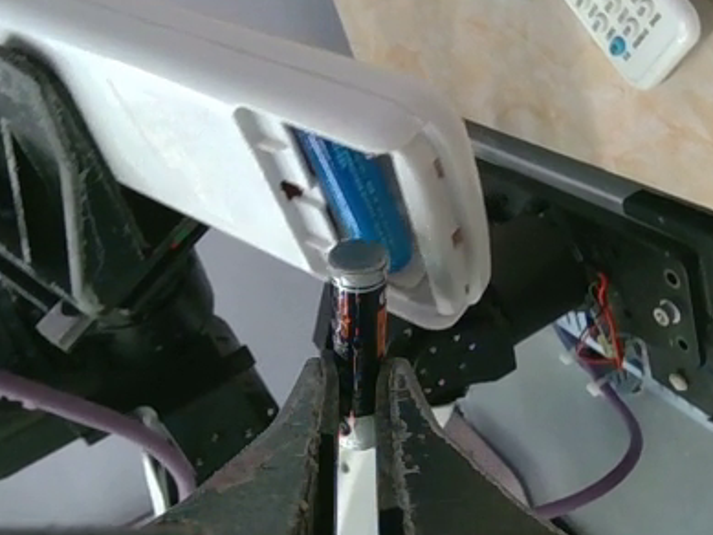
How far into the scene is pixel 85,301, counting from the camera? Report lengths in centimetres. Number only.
20.9

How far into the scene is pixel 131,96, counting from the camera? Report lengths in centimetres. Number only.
14.6

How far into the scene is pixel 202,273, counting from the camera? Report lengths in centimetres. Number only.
32.4

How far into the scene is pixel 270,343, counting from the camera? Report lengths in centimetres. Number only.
75.3

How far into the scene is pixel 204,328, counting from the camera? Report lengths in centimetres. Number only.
34.6

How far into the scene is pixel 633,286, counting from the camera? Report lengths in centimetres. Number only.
39.9

